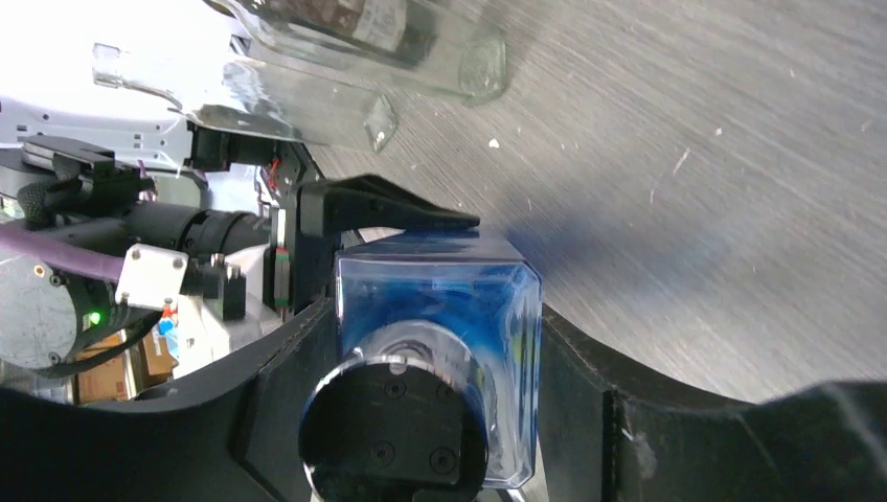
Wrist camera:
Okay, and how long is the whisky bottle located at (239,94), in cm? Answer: 26.2
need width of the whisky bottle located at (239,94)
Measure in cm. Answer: 6.6
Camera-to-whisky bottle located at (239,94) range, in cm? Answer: 39.7
